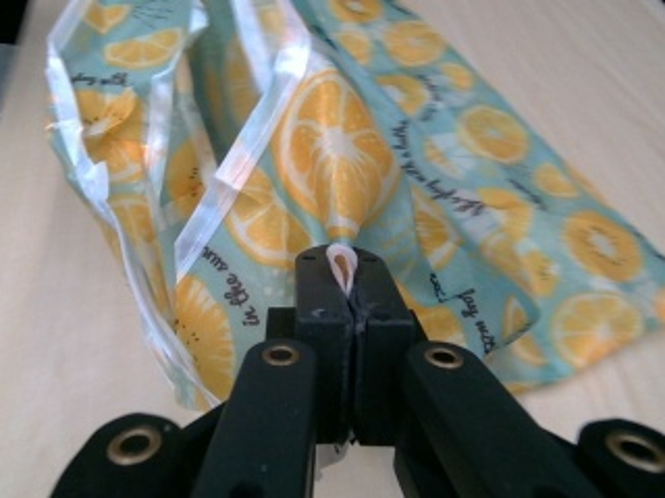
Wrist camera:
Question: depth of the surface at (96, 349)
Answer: 22.3 cm

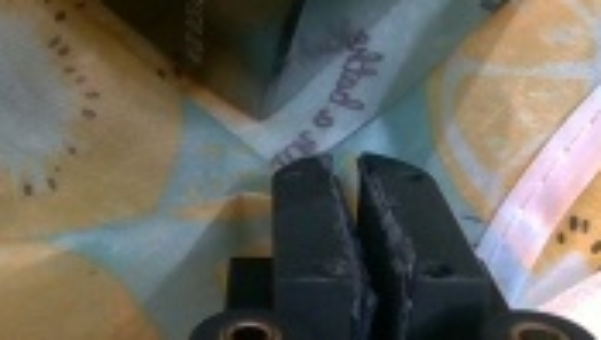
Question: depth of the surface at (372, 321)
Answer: 8.2 cm

